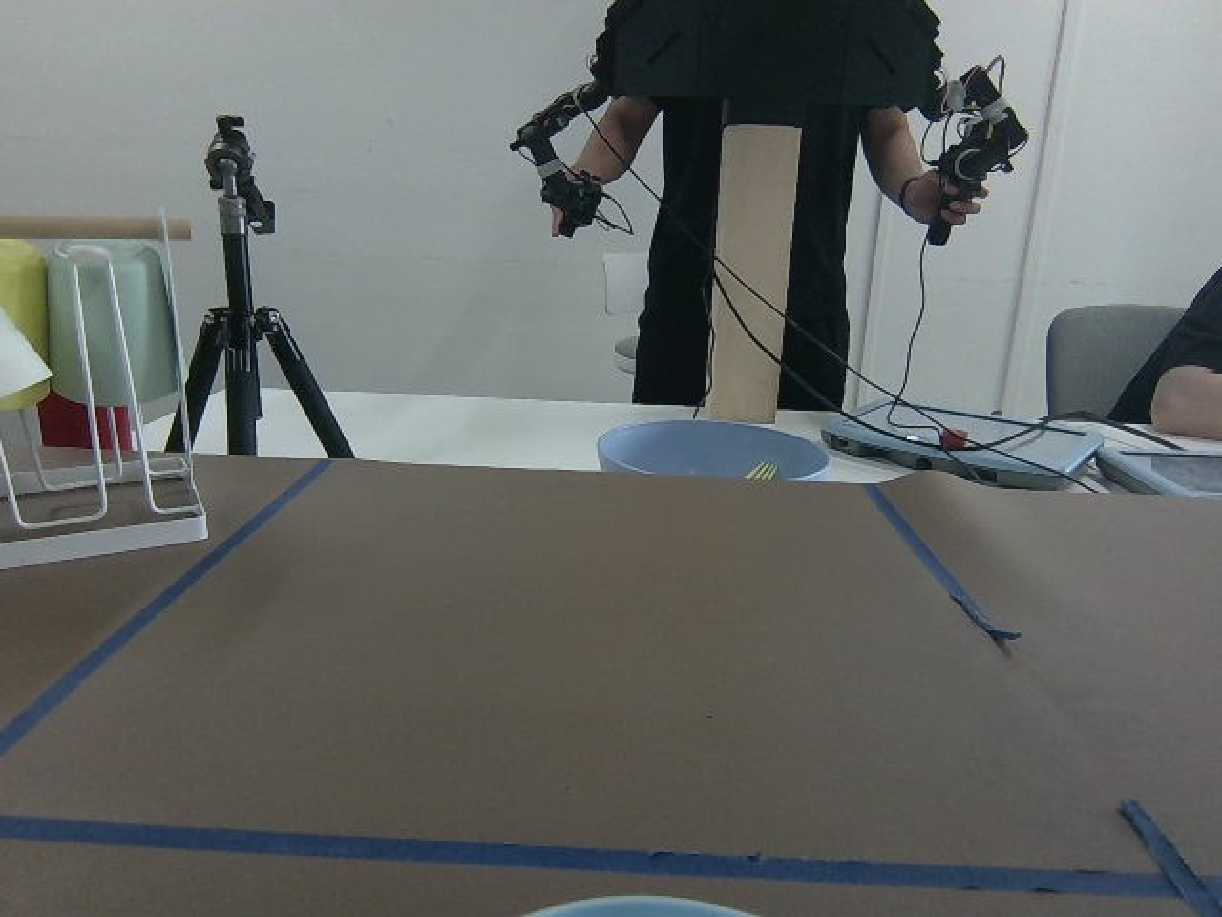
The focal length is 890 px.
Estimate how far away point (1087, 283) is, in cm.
248.7
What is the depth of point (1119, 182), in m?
2.410
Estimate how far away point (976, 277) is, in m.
2.483
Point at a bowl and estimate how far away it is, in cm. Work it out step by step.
Position in the image: (659, 447)
Edge pixels: (598, 444), (827, 453)
Span in the image = sqrt((827 - 598)^2 + (453 - 444)^2) = 229 px
Physical span ≈ 19.6 cm
Depth = focal length * physical span / span in the image = 890 * 19.6 / 229 = 76.2 cm
